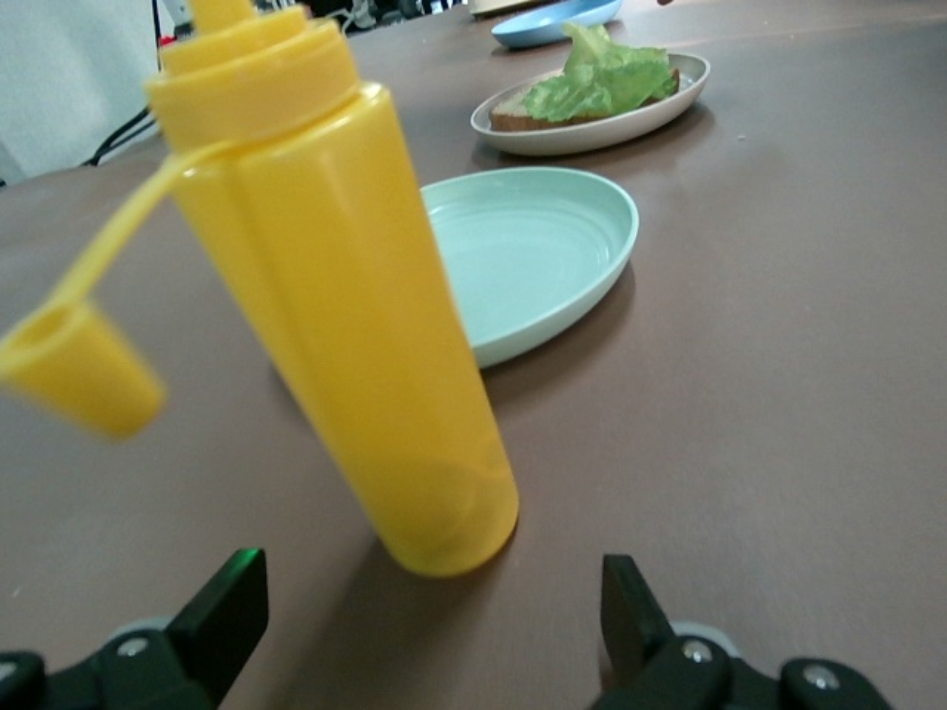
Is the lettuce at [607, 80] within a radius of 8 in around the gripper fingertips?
No.
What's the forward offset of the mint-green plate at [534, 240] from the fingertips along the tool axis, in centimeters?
17.7 cm.
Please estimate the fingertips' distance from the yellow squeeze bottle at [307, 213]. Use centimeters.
10.9 cm.
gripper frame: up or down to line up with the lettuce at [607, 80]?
Up.
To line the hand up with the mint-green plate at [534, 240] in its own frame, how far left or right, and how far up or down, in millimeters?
45 mm right; 107 mm up.
